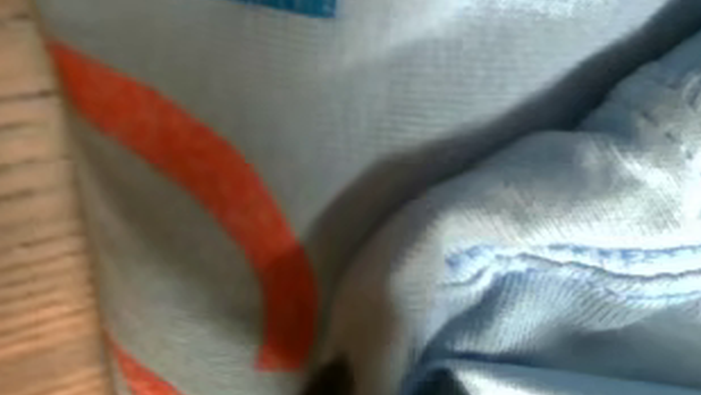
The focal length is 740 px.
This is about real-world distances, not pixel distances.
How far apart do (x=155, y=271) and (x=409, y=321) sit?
35 mm

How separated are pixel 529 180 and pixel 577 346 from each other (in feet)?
0.106

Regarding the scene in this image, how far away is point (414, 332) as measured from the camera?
8.9cm

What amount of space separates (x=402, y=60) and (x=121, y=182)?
3.7 cm

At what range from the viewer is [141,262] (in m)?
0.100

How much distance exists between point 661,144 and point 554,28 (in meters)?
0.021

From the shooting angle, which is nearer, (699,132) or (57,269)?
(699,132)

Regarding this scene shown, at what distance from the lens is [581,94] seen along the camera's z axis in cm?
9.7

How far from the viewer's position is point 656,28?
0.314ft

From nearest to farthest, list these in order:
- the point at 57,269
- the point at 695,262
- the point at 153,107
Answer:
the point at 153,107, the point at 695,262, the point at 57,269

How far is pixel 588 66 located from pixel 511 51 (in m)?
0.014

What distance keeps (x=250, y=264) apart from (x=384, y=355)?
2.2 centimetres

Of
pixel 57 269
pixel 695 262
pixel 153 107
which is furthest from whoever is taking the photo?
pixel 57 269

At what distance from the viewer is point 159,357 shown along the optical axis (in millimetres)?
111

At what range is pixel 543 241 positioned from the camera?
0.303 ft

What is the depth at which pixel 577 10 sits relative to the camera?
0.288ft

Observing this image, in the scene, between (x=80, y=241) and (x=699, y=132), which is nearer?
(x=699, y=132)

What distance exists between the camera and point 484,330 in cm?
10.0

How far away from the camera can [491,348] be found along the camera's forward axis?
103 millimetres

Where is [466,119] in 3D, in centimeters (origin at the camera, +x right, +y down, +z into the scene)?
(1.4, -1.0, 9.1)

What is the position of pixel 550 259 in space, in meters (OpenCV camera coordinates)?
(0.026, 0.008, 0.095)

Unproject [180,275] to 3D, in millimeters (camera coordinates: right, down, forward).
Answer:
(-22, 10, 100)
